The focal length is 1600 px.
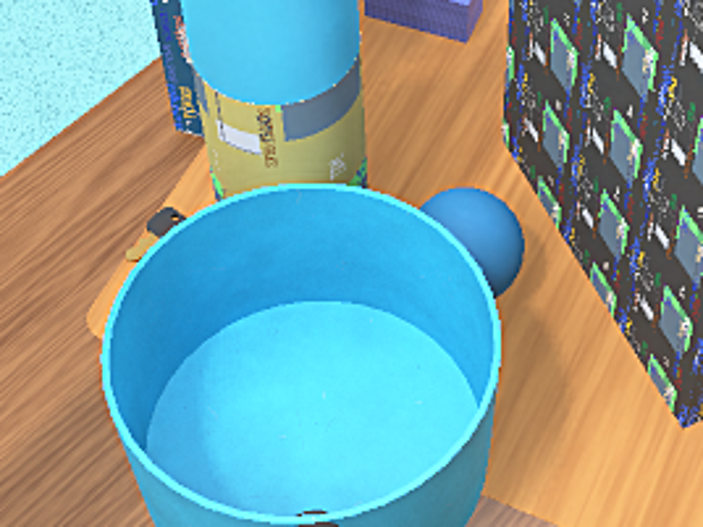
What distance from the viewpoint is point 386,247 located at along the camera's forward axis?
76.1cm

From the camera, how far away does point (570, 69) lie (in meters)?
0.736

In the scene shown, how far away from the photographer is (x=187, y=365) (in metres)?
0.794

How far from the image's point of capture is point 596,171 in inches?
29.56

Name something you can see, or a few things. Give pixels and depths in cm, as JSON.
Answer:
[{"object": "box", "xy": [688, 14], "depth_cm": 59.9}]

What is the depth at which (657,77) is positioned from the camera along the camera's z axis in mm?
647

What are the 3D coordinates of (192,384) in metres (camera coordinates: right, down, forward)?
(-0.076, 0.058, 0.788)

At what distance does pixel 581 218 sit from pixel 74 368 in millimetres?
260

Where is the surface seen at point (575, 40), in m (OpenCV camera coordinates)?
(0.101, -0.101, 0.717)

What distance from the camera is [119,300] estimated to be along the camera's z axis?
707 millimetres

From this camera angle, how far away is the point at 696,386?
73.3 cm

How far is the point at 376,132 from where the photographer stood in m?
0.877
